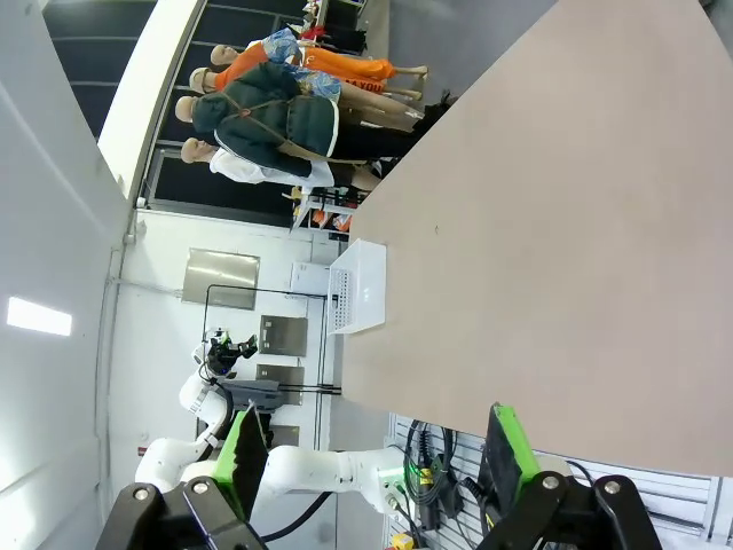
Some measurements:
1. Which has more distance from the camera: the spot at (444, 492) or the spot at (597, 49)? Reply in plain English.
In this photo, of the spot at (597, 49) and the spot at (444, 492), the more distant one is the spot at (444, 492).
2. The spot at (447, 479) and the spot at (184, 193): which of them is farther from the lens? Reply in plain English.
Of the spot at (447, 479) and the spot at (184, 193), the camera is farther from the spot at (184, 193).
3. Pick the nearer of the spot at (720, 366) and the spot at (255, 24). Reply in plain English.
Between the spot at (720, 366) and the spot at (255, 24), the one that comes first in depth is the spot at (720, 366).
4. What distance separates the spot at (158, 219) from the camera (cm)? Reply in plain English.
From the lens, the spot at (158, 219) is about 416.8 centimeters away.
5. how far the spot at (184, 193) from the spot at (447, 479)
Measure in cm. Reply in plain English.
Between the spot at (184, 193) and the spot at (447, 479), the distance is 440.3 centimeters.
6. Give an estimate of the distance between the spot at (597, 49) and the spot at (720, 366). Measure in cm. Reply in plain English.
The distance separating the spot at (597, 49) and the spot at (720, 366) is roughly 38.7 centimeters.
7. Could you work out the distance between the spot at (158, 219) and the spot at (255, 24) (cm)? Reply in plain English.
The vector from the spot at (158, 219) to the spot at (255, 24) has a length of 300.0 centimeters.
